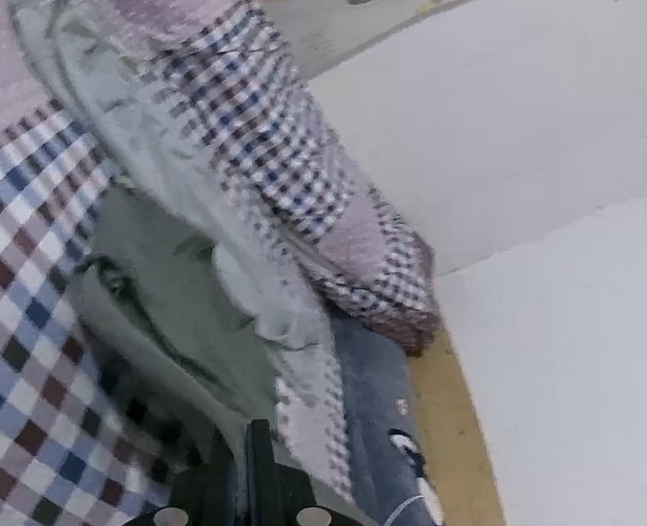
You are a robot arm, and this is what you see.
What's the distance from my viewpoint to the pale blue-grey garment at (133, 129)?
=> 62 cm
What's the distance from my viewpoint to the rolled gingham quilt at (245, 66)?
=> 99 cm
What's the distance from my viewpoint to the spot at pixel (404, 110)?
=> 159 cm
What's the distance from my viewpoint to the spot at pixel (316, 84)?
=> 149 cm
What's the distance from my viewpoint to the spot at pixel (376, 271)?
=> 141 cm
What's the distance from my viewpoint to the spot at pixel (381, 152)?
=> 168 cm
So how far away from us is the spot at pixel (474, 482) in this picture?
=> 124 cm
